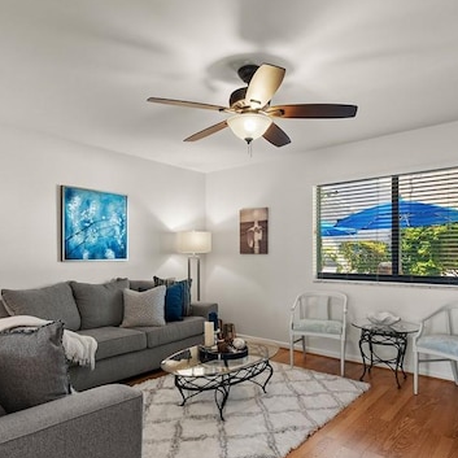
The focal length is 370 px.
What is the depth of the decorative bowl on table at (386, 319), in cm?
353.1
